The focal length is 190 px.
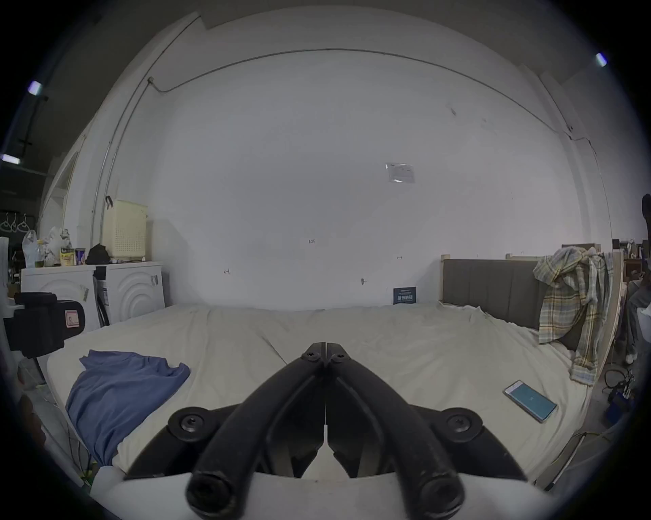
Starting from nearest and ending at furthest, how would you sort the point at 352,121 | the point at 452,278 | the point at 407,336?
1. the point at 407,336
2. the point at 452,278
3. the point at 352,121

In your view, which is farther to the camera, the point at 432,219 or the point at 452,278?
the point at 432,219

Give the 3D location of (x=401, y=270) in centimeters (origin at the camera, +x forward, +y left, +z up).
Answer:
(129.5, -54.1, -7.4)

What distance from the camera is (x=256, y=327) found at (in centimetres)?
87.1

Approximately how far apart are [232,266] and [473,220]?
196.1cm

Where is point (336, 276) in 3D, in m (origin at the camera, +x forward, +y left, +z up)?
(1.300, -0.072, -0.107)

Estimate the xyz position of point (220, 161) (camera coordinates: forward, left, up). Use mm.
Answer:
(1316, 877, 825)

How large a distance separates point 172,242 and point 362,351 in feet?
5.50

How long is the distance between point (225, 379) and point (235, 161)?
149.9 cm

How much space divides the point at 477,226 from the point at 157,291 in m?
2.66

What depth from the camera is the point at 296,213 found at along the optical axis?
1305 mm

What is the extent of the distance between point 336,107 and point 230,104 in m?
1.03

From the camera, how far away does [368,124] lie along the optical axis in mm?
1286

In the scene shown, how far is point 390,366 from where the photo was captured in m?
0.52

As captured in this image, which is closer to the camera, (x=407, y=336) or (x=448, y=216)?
(x=407, y=336)

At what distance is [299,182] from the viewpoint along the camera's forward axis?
1303 mm

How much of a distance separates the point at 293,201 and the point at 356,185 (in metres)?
0.47

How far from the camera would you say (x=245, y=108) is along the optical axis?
4.279 feet

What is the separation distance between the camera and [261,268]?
4.295 ft

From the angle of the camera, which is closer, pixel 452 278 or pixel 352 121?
pixel 452 278

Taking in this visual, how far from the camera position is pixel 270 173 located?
51.47 inches

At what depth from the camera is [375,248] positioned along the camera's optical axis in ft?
4.26

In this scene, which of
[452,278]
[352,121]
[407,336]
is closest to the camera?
[407,336]
